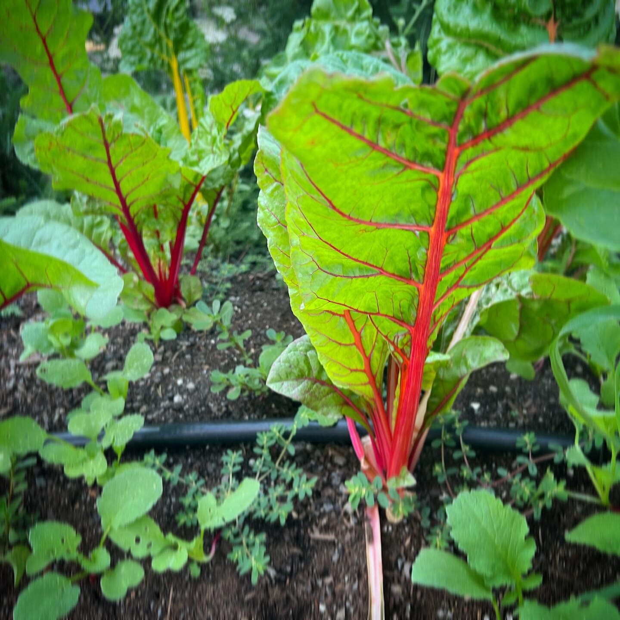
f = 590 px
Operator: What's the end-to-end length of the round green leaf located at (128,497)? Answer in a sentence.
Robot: From one end to the other, the round green leaf located at (128,497) is roughly 47 mm.
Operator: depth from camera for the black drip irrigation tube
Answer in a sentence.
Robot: From where the picture was taken, the black drip irrigation tube is about 513 mm away.
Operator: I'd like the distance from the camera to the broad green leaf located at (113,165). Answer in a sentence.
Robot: The broad green leaf located at (113,165) sits 530 mm from the camera.
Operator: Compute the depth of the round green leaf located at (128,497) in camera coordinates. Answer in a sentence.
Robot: In camera coordinates, the round green leaf located at (128,497) has a depth of 386 mm.
